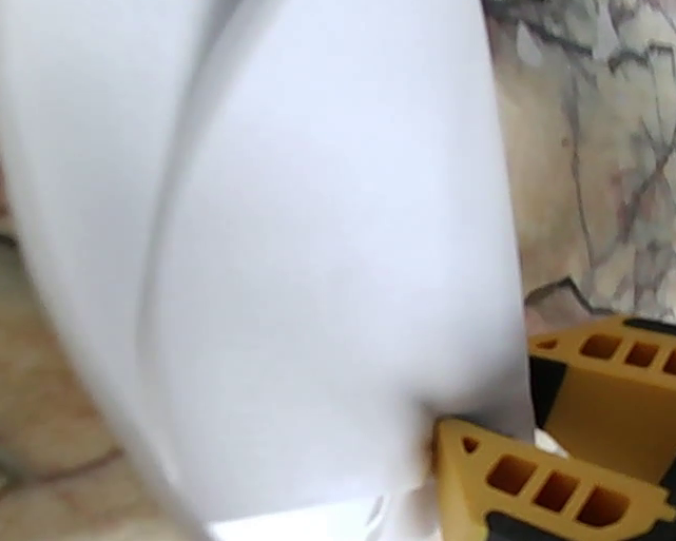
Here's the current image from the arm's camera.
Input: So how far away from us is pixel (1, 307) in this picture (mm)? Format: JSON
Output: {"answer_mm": 89}
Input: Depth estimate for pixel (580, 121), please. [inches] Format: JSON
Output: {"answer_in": 8.1}
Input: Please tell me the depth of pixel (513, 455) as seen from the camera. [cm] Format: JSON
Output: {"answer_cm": 14.6}
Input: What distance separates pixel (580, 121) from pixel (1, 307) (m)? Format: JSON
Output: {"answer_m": 0.177}
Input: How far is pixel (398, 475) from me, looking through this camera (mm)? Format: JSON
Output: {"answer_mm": 156}
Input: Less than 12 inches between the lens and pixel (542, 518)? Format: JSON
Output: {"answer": true}
